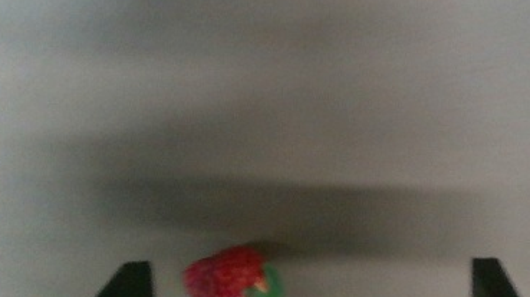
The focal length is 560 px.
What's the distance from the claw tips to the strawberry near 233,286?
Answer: The gap is 5.4cm.
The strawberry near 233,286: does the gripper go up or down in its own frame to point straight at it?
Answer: The gripper should go down.
